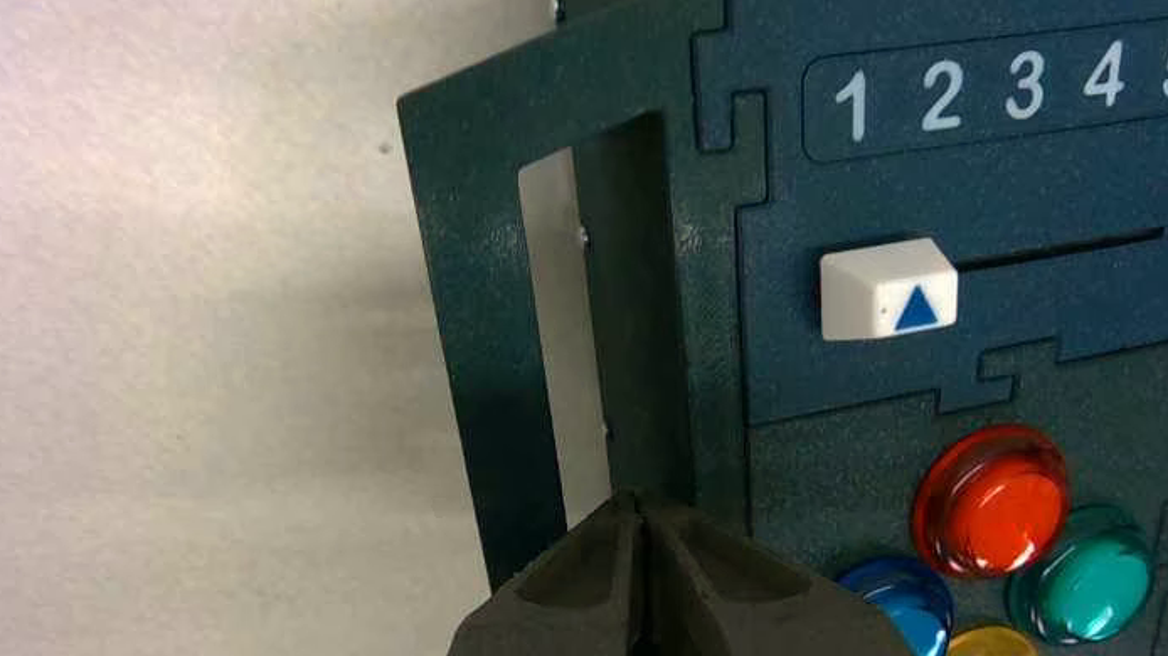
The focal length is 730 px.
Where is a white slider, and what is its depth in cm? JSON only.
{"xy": [887, 291], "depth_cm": 10.8}
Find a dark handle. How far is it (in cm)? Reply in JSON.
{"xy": [495, 407], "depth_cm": 11.6}
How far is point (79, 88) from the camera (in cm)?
15.8
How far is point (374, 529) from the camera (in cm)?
20.9
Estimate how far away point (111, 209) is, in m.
0.167
